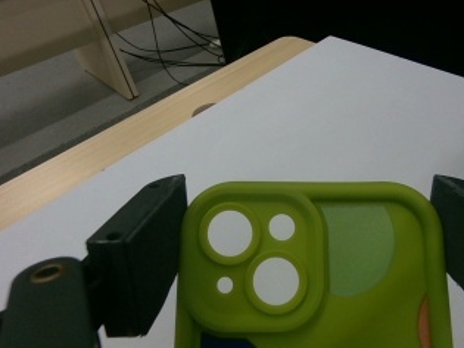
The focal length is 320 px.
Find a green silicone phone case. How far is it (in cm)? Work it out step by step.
Pixel: (313, 270)
Edge pixels: (180, 264), (444, 264)
Apparent size = 444 − 180 = 264 px
Real size ≈ 6.7 cm
Depth = focal length × real size / apparent size = 320 × 6.7 / 264 = 8.1 cm
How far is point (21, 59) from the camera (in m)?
1.260
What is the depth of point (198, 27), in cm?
212.3
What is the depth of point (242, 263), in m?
0.080
